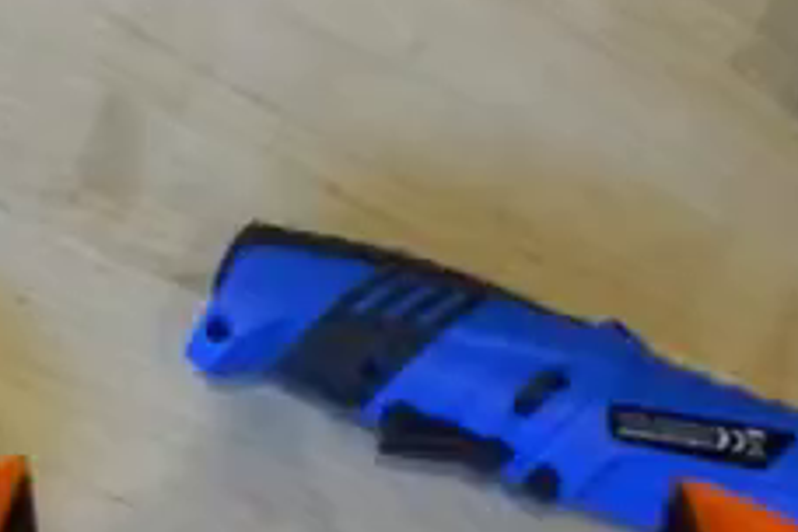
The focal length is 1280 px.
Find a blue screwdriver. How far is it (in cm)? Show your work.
Location: (558, 411)
Opposite edges: (540, 503), (600, 323)
Size in the image = √((600 - 540)² + (503 - 323)²) = 190 px
Actual size ≈ 5.0 cm
Distance from the camera = focal length · actual size / size in the image = 1280 · 5.0 / 190 = 33.7 cm
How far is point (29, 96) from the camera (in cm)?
36.7
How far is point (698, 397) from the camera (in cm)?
33.7
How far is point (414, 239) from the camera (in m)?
0.379
